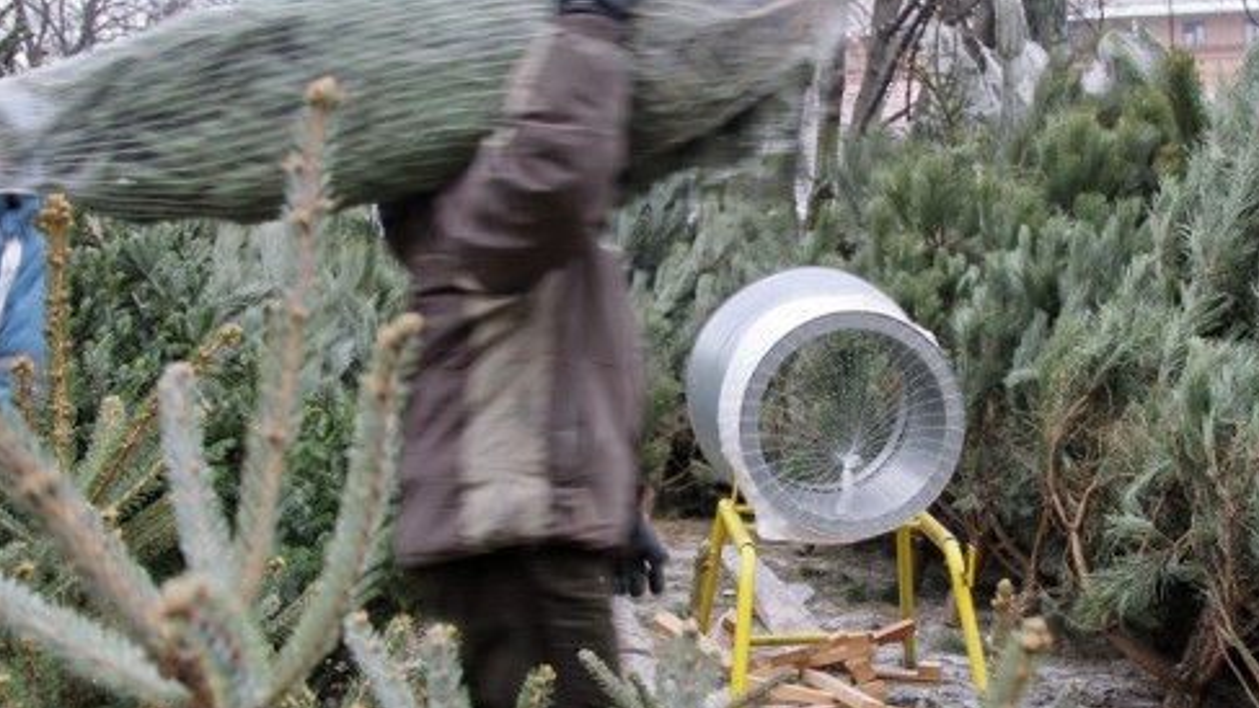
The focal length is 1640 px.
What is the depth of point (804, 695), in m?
5.31
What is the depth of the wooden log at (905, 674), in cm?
580.1
